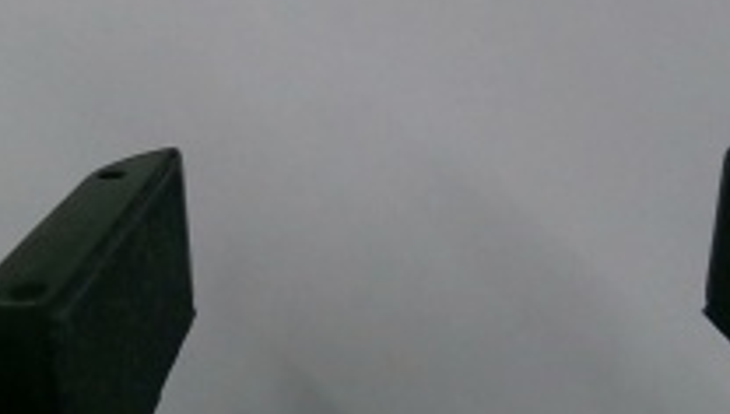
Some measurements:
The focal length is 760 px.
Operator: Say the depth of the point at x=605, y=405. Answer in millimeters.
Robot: 171
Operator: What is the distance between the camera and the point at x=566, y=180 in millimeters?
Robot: 195
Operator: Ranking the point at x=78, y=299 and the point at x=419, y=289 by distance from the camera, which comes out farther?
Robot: point at x=419, y=289
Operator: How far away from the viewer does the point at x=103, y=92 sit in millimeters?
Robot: 169
